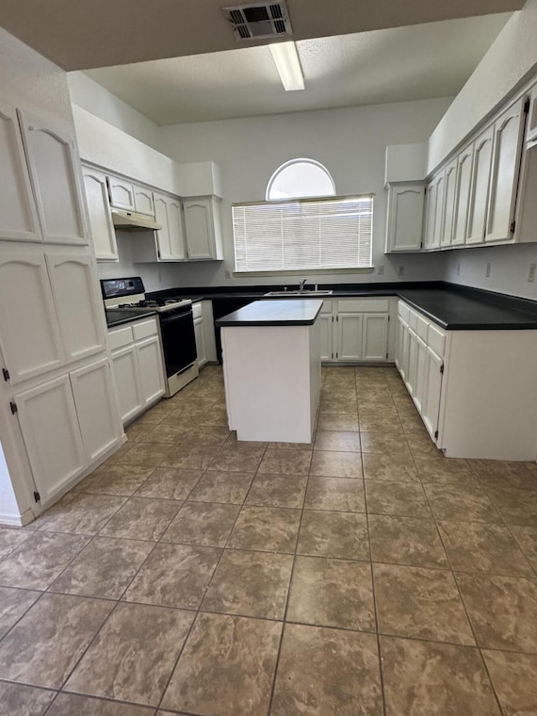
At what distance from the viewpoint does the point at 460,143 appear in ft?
9.99

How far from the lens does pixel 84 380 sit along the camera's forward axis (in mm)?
2484

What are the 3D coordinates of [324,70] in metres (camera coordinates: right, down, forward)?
(0.54, -2.75, 3.73)

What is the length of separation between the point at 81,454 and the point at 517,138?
321 cm

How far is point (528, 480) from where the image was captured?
7.18ft

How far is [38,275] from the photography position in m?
2.13

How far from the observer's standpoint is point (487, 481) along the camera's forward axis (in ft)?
7.21

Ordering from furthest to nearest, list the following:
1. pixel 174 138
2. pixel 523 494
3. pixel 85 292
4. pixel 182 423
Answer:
pixel 174 138, pixel 182 423, pixel 85 292, pixel 523 494

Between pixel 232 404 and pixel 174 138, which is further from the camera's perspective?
pixel 174 138

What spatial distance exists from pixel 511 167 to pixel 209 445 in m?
2.66

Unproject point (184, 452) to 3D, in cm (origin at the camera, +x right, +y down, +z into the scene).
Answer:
(-62, 70, 276)

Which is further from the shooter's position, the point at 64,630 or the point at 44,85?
the point at 44,85

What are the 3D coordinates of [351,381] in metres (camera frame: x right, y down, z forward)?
(0.94, 0.27, 4.22)

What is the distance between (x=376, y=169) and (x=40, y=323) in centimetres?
427

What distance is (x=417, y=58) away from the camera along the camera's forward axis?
3.53 m

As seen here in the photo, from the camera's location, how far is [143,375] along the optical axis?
349 centimetres

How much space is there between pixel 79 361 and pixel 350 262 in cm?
374

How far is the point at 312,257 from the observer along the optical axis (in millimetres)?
5184

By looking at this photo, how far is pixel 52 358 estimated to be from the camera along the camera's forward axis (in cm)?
222

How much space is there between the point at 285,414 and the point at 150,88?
3633 mm

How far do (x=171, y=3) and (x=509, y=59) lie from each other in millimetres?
1841

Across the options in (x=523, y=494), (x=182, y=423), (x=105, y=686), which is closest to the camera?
(x=105, y=686)

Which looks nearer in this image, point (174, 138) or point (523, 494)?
point (523, 494)
